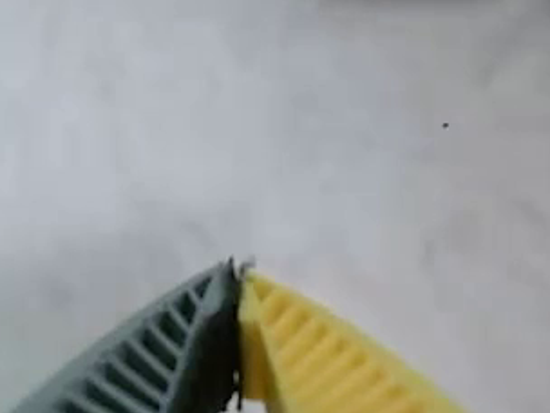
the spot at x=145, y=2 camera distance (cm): 15.0
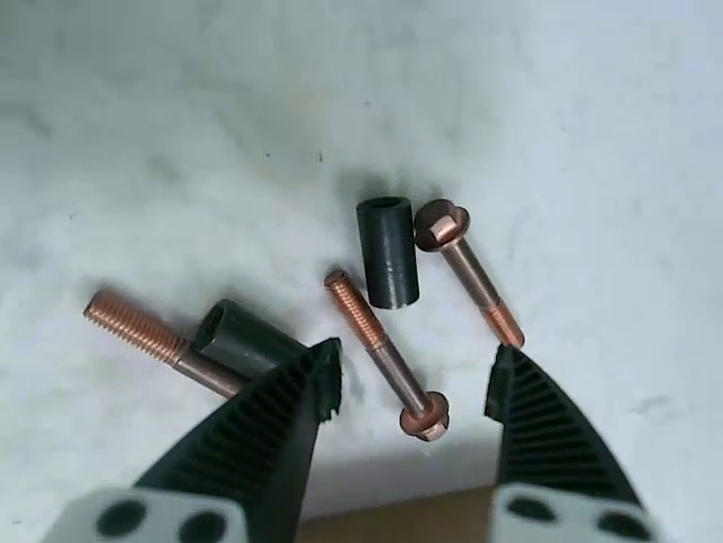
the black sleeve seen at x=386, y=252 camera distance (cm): 15.6
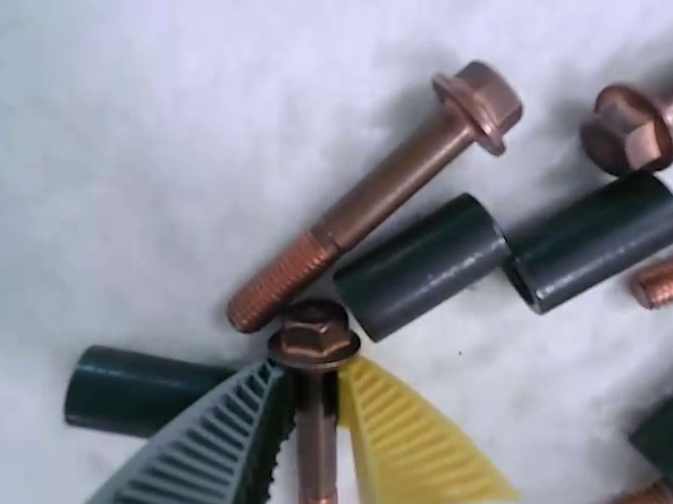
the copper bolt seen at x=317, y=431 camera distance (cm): 11.2
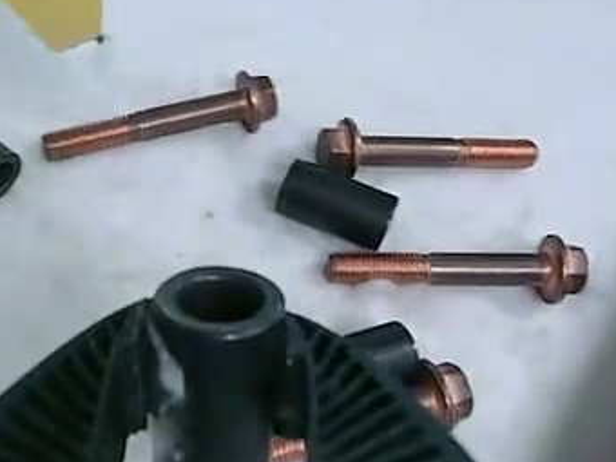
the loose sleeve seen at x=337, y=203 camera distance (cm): 23.5
